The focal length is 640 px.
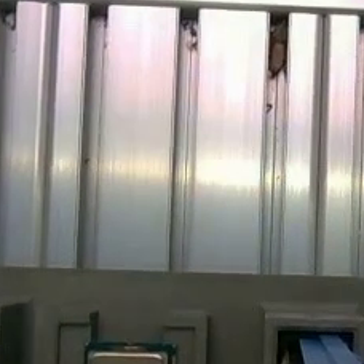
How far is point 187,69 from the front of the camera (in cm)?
29.5

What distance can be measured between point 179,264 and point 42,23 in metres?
0.123

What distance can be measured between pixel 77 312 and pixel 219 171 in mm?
84

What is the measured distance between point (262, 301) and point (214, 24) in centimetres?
12.4

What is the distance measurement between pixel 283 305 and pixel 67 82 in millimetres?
137

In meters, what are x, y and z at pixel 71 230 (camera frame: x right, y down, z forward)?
(-0.047, 0.022, 0.290)

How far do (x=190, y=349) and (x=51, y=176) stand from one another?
99mm

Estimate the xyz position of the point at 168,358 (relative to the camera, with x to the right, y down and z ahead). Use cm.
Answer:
(-0.5, 7.2, 25.7)

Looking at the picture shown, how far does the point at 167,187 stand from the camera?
11.27 inches

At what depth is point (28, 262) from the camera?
11.48 inches

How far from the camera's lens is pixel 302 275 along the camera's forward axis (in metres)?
0.264

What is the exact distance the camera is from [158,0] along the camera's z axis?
0.974 feet

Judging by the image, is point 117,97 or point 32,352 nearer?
point 32,352

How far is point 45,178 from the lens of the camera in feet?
0.970

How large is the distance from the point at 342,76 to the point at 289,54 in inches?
1.00

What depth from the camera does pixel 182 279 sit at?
27.0 cm

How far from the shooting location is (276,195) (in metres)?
0.280

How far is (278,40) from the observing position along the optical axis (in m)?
0.290

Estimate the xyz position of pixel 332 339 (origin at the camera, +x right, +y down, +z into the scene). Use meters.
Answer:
(0.051, 0.054, 0.210)
